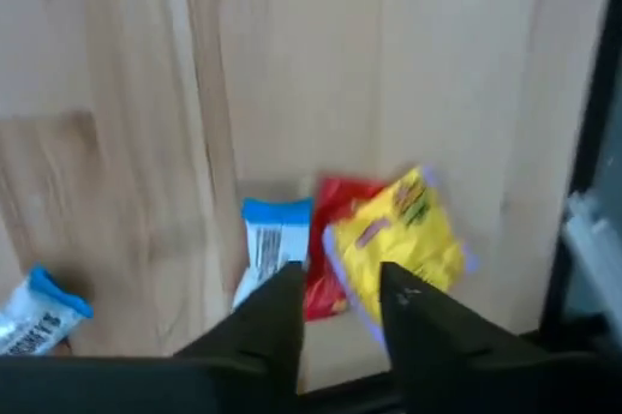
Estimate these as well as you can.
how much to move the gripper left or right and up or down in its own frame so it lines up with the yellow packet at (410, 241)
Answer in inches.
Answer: Right: 1.7 in and down: 1.2 in
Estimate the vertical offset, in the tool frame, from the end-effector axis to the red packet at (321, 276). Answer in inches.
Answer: Down: 1.9 in
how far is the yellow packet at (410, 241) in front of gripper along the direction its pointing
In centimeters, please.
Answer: Roughly 9.6 cm
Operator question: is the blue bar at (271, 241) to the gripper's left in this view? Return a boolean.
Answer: True
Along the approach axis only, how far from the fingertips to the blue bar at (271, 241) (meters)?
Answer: Roughly 0.071 m
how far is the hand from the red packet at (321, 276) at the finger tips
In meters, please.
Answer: Roughly 0.103 m
